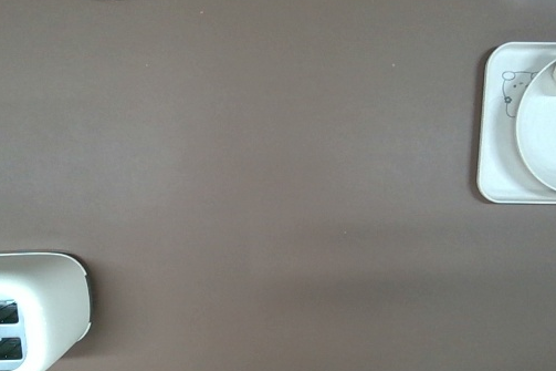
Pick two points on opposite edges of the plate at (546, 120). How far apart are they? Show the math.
Actual size ~ 16.5 cm
Edges: (546, 67), (546, 185)
Size in the image = 185 - 67 = 118 px
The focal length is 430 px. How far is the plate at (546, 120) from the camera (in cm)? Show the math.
Distance from the camera = focal length * actual size / size in the image = 430 * 16.5 / 118 = 60.1 cm
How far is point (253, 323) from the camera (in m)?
0.636
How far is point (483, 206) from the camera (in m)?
0.621
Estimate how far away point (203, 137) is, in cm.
60.8
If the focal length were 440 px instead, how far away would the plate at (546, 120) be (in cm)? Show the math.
Distance from the camera = focal length * actual size / size in the image = 440 * 16.5 / 118 = 61.5 cm
